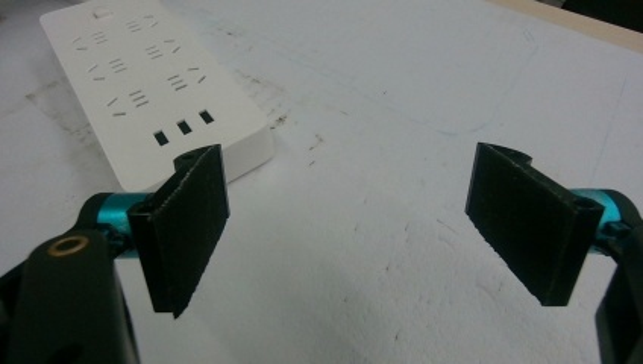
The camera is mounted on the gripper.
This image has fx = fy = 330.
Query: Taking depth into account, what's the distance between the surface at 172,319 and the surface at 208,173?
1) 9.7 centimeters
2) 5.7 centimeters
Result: 1) 9.7 centimeters
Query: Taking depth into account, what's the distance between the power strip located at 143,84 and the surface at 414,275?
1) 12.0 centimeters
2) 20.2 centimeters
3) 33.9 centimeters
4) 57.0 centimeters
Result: 2) 20.2 centimeters
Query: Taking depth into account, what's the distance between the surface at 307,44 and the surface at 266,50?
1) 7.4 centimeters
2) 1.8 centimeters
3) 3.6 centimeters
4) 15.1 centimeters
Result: 3) 3.6 centimeters
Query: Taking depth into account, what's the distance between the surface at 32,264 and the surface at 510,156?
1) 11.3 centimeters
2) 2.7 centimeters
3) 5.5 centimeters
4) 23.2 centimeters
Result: 1) 11.3 centimeters
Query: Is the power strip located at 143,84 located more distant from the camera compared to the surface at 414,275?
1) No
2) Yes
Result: 2) Yes
